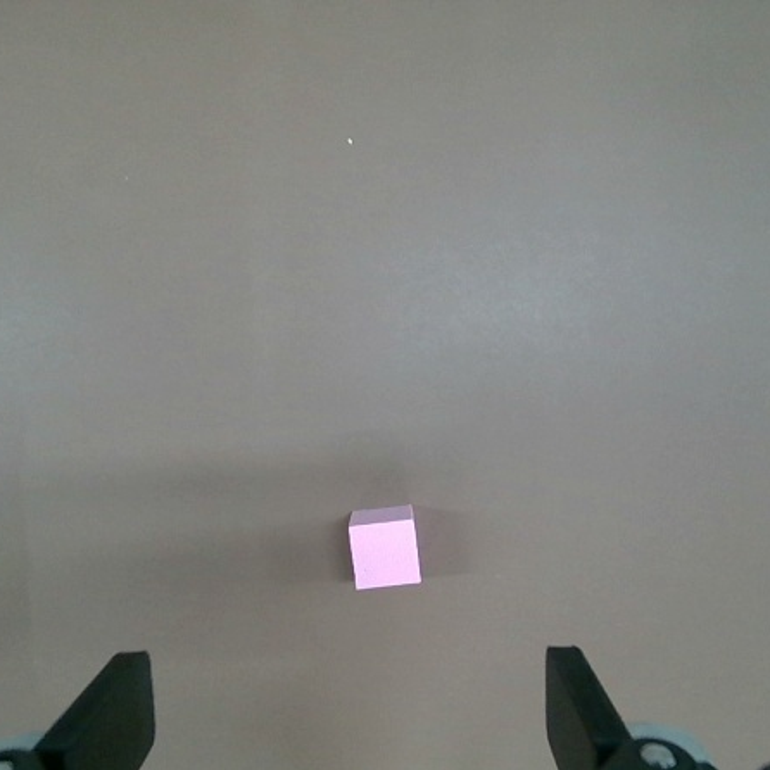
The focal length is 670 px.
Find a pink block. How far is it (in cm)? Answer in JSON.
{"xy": [380, 534], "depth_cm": 61.2}
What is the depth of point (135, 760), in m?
0.141
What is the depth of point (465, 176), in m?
0.638
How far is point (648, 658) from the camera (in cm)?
67.4
